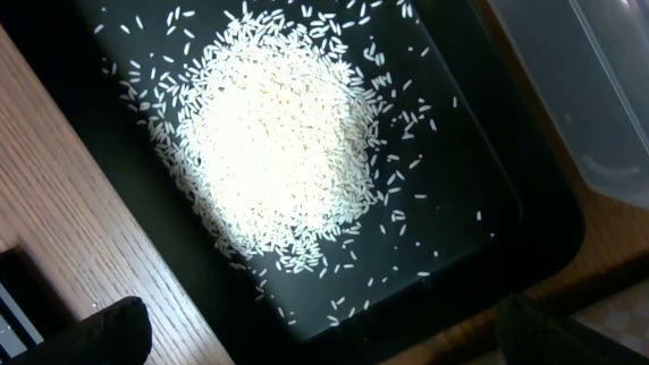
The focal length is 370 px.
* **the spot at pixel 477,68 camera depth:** 185 millimeters
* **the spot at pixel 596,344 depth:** 69 millimeters
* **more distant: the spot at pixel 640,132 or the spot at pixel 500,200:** the spot at pixel 500,200
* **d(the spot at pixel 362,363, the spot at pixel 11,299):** 214 millimeters
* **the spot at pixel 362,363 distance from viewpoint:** 192 millimeters
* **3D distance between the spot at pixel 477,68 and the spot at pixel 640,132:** 73 millimeters
